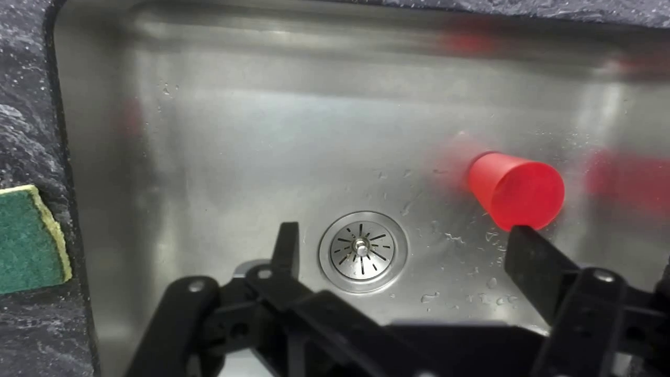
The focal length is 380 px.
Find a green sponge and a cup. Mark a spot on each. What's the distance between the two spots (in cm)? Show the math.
Green sponge: at (29, 246), depth ≈ 31.2 cm
Cup: at (515, 190), depth ≈ 41.1 cm
Offset across the image ≈ 44.4 cm
Depth offset = 41.1 − 31.2 = 9.9 cm
Straight-line distance = √(offset across the image² + depth offset²) = √(44.4² + 9.9²) = 45.5 cm
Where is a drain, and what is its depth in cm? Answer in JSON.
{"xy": [361, 251], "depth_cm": 50.6}
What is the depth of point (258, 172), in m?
0.461
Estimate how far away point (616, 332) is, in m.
0.086
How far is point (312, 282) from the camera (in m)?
0.516
